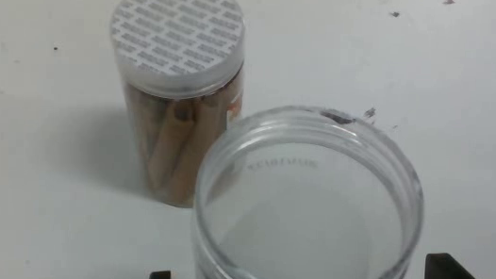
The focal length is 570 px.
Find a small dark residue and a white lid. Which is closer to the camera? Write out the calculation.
Small dark residue: pixel (343, 123), depth ≈ 16.2 cm
White lid: pixel (178, 38), depth ≈ 26.6 cm
Comparison: 16.2 < 26.6
Answer: small dark residue
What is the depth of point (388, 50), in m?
0.42
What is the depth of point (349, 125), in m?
0.16
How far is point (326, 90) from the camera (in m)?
0.40
